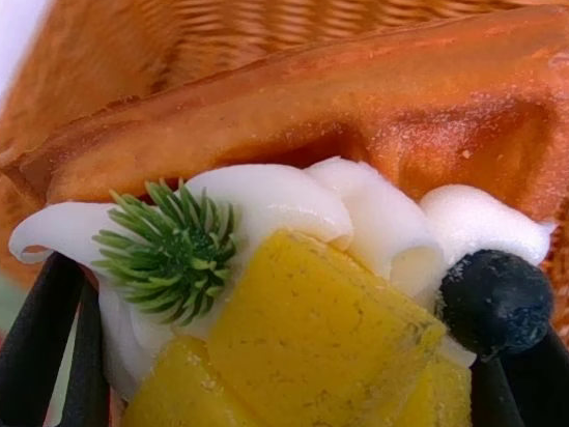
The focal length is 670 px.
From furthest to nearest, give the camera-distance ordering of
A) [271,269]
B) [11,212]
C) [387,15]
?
[387,15] > [11,212] > [271,269]

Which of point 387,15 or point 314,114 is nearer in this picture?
point 314,114

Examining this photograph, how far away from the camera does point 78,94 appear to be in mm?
284

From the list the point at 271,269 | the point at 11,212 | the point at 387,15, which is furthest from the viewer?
the point at 387,15

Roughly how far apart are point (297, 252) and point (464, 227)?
2.5cm

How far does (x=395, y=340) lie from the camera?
0.079 metres

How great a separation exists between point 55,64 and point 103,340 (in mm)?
191

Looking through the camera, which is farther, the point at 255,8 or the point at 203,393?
the point at 255,8

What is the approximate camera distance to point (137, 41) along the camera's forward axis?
1.049 ft

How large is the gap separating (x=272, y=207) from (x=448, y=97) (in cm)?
3.2

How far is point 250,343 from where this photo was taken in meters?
0.086

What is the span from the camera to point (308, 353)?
83 millimetres

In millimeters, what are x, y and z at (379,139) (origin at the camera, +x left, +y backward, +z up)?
(-14, -103, 11)

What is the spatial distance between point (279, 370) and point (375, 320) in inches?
0.54

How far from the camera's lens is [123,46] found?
1.020ft

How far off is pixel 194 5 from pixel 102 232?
10.55 inches

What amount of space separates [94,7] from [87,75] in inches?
1.12

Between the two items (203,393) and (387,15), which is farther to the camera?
(387,15)

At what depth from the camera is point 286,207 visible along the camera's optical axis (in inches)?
3.57

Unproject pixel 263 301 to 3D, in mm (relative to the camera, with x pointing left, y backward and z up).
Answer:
(3, -86, -11)

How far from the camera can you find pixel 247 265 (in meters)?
0.089

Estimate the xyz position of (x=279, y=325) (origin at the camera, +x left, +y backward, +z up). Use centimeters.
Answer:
(0.1, -8.5, -1.4)

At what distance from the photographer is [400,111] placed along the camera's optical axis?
10.2 cm
